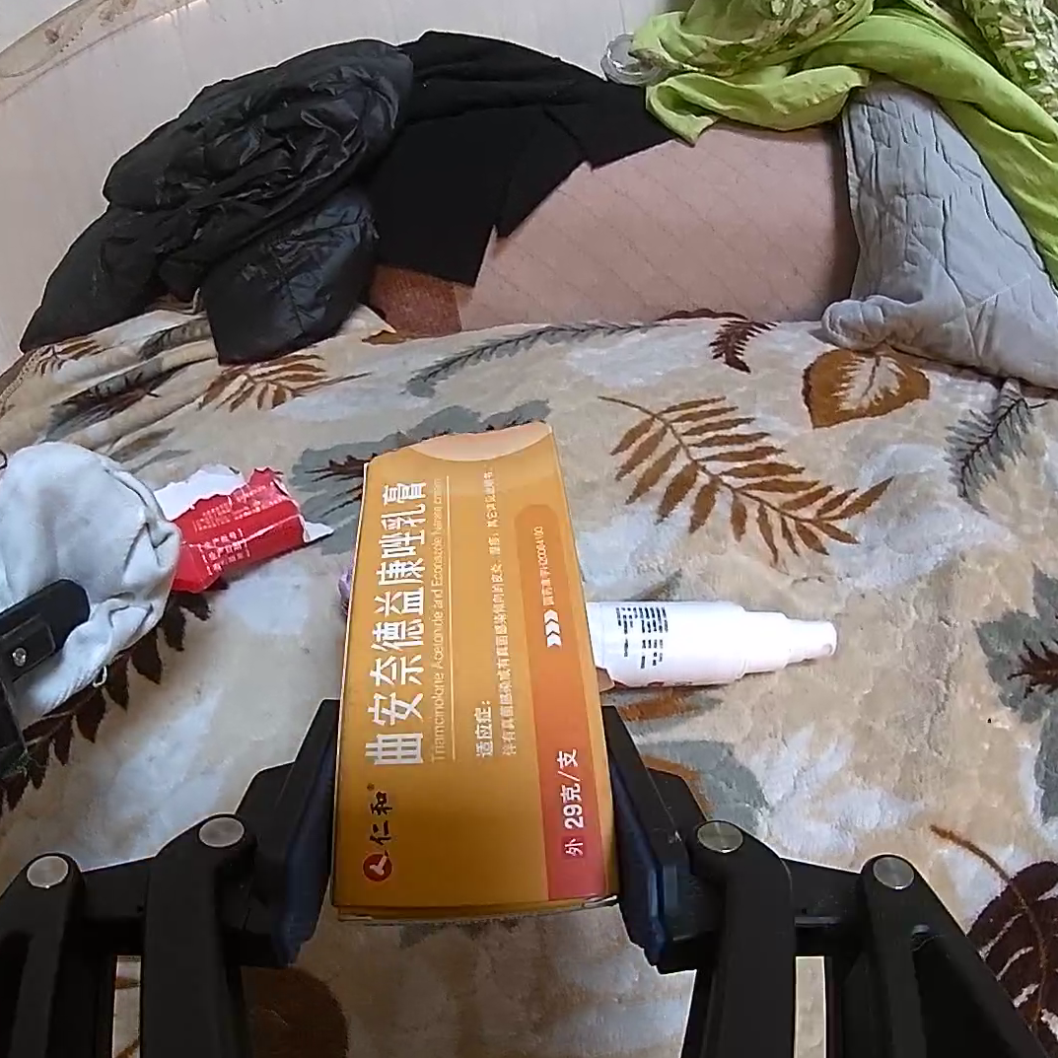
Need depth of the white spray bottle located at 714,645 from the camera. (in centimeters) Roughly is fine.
19
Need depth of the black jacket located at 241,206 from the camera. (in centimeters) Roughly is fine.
45
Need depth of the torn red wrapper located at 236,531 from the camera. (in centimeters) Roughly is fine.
26
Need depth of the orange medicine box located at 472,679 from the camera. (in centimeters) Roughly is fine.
10
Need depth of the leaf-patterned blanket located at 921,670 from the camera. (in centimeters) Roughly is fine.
18
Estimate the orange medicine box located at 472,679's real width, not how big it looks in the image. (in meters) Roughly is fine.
0.05
